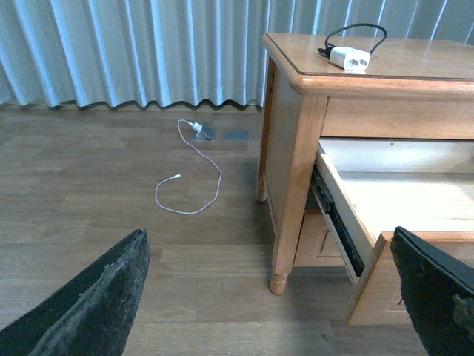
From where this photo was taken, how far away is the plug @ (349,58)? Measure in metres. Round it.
Roughly 0.41 metres.

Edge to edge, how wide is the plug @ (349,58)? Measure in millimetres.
Roughly 33 millimetres.

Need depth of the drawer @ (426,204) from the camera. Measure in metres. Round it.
Roughly 0.50 metres.

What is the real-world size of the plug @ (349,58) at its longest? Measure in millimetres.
Roughly 56 millimetres.

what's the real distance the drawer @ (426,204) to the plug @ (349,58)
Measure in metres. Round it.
Roughly 0.29 metres.

